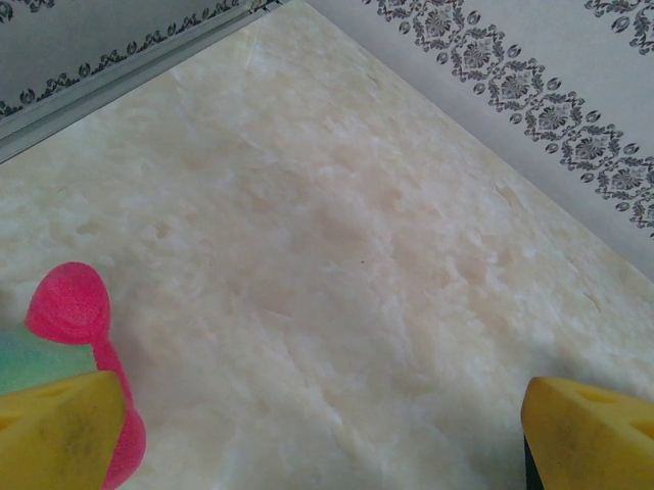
In this image, the depth of the surface at (266, 373) is roughly 28.1 cm.
A straight line from the surface at (454, 432) to the surface at (187, 74) would be 39.4 cm long.
Between the surface at (266, 373) and the surface at (94, 281), the distance is 13.1 cm.
The segment joining the surface at (402, 391) and the surface at (569, 402) has a length of 25.3 cm.
The z-distance from the camera to the surface at (141, 109) is 34.1 cm.
Comparing the surface at (94, 281) and the surface at (569, 402), the smaller distance from the camera belongs to the surface at (569, 402).
